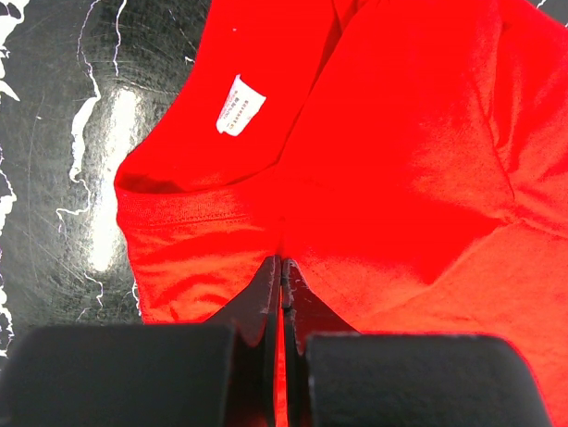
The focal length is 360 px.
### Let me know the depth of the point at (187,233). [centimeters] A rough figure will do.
21 cm.

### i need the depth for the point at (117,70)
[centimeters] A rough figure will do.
Around 19 cm.

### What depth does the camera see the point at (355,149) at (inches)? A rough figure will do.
Looks like 9 in.

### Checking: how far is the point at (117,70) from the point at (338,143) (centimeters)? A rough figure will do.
Somewhere around 13 cm.

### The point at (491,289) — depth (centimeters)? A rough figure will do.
Estimated at 30 cm.

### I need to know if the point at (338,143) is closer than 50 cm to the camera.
yes

